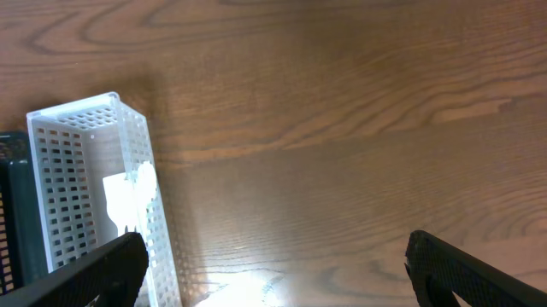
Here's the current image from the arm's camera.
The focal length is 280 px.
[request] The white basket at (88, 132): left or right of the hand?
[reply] Left.
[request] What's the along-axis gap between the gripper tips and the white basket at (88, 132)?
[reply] 33.1 centimetres.
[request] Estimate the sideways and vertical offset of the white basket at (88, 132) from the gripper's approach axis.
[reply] Left: 28.8 centimetres, down: 8.0 centimetres.
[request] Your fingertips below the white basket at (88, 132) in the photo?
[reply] Yes.
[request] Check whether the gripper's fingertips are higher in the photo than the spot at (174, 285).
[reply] Yes.
